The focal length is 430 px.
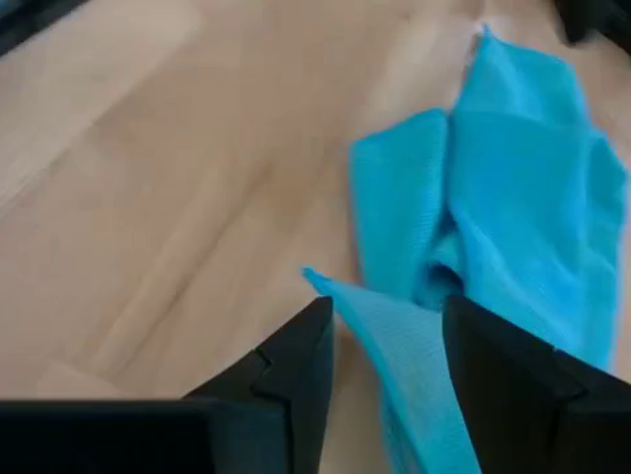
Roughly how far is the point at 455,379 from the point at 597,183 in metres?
0.231

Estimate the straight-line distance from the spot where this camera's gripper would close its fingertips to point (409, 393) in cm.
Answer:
6.1

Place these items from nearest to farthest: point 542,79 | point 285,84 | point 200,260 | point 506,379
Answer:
point 506,379
point 200,260
point 285,84
point 542,79

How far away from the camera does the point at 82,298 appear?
0.150 metres

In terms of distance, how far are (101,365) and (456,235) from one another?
0.502ft

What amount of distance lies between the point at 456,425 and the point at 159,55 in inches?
8.17

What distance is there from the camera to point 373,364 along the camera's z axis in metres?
0.157

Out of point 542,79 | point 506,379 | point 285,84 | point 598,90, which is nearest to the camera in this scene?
point 506,379

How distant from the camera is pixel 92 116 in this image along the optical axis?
0.182 meters

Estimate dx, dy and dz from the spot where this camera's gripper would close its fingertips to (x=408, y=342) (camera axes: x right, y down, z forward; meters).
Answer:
(0.017, 0.021, 0.052)

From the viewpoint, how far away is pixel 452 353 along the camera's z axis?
9.5 cm

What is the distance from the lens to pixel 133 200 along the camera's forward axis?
171 mm

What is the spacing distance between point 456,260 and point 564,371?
0.130 meters

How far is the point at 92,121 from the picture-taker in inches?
7.14

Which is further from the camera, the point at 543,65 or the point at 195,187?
the point at 543,65

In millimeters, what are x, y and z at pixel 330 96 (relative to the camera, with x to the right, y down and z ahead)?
(9, -77, 234)

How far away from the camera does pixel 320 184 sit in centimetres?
20.4

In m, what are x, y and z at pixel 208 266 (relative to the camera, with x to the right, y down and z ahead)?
(-0.041, 0.012, 0.169)

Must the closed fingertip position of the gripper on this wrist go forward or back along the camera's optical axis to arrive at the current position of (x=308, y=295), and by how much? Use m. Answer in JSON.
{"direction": "forward", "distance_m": 0.069}

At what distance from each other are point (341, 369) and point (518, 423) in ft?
0.345

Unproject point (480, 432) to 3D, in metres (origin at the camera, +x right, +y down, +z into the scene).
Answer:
(0.033, 0.039, 0.082)

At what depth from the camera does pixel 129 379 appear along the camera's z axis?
0.144 m

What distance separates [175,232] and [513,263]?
6.17 inches

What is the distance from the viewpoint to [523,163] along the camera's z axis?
229mm

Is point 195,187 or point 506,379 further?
point 195,187

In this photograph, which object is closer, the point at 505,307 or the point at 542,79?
the point at 505,307

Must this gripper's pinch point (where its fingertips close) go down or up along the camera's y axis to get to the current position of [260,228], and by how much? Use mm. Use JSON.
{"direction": "up", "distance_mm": 23}
